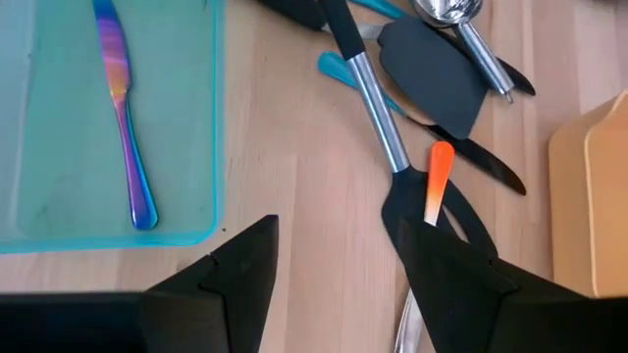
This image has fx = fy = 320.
Report the depth value at the steel-handled black spatula at [378, 117]. I need it in centimetres. Roughly is fine.
26

Is it more than 20 cm from the camera to the surface at [552, 99]?
Yes

Looking at this photo, what's the depth of the surface at [512, 103]? I need it in centimetres. Roughly is fine.
32

Which is at less depth: the surface at [618, 171] or the surface at [50, 167]?
surface at [50, 167]

Tell me how far into the scene the iridescent knife at [124, 108] sits, measured from the camera. I need it in centimetres. Roughly is fine.
28

Camera distance of the teal tray at [49, 147]? I need it in centimetres. Roughly is fine.
27

The surface at [292, 273] is how far from the camera? I need it in centimetres. Roughly is fine.
28

